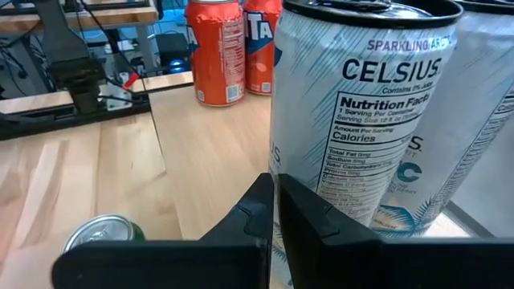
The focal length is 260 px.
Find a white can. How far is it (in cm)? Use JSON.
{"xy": [361, 59], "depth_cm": 7.5}
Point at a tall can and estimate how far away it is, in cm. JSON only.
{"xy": [213, 15], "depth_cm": 26.0}
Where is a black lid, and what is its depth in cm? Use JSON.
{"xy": [329, 13], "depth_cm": 7.5}
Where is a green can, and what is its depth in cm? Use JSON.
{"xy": [109, 227], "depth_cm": 21.9}
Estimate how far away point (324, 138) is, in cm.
9.3
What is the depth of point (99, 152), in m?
0.481
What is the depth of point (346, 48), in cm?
7.5
